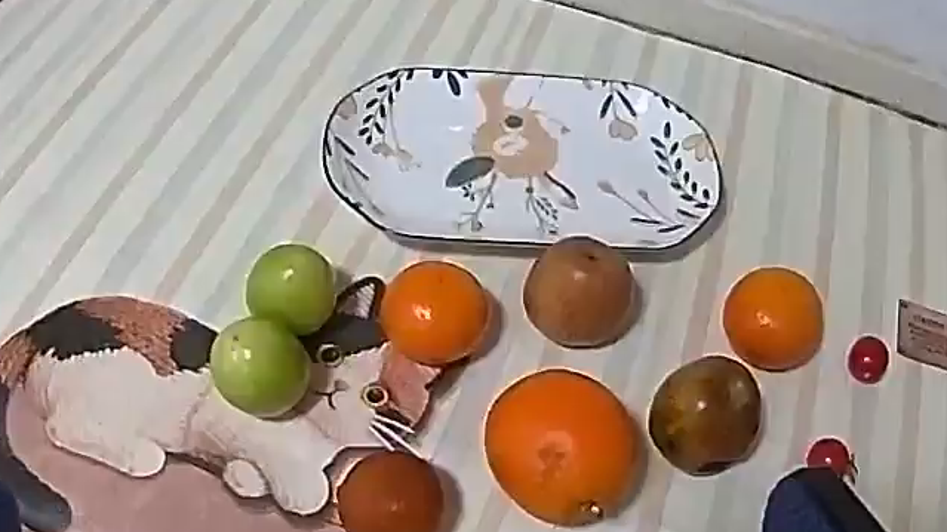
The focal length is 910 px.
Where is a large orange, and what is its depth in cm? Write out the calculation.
Pixel: (560, 443)
Edge pixels: (504, 492), (623, 405)
Size in the image = sqrt((623 - 504)^2 + (492 - 405)^2) = 147 px
Physical size: about 7.7 cm
Distance = focal length * physical size / size in the image = 910 * 7.7 / 147 = 47.7 cm
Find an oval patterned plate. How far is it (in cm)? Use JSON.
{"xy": [523, 159], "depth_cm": 64.1}
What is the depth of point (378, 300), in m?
0.570
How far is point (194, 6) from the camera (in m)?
0.754
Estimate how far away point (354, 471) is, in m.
0.455
